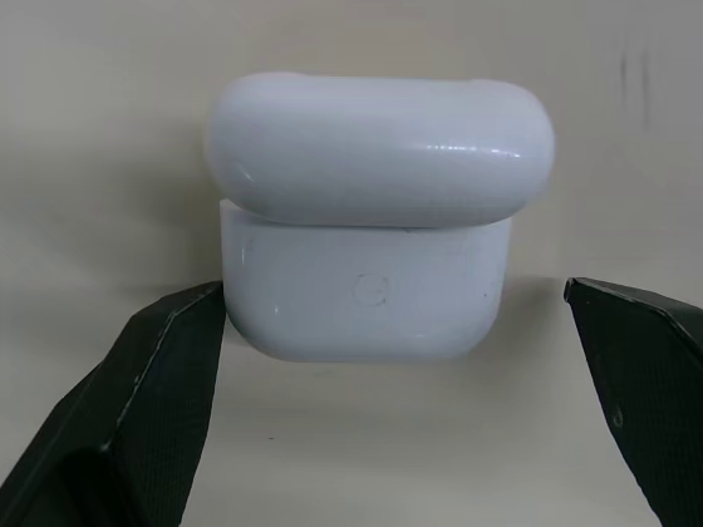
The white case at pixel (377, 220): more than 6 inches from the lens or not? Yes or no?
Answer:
No
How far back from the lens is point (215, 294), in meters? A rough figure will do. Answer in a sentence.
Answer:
The camera sees point (215, 294) at a depth of 0.09 meters.
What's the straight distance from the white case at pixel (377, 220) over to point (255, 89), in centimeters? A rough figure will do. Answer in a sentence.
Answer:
The real-world distance between the white case at pixel (377, 220) and point (255, 89) is approximately 3 centimeters.
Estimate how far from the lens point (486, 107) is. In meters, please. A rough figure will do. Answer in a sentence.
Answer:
Point (486, 107) sits 0.07 meters from the camera.
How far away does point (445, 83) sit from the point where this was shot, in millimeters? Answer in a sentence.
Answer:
The z-distance from the camera to point (445, 83) is 74 millimeters.
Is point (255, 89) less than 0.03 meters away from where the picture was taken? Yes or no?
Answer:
No
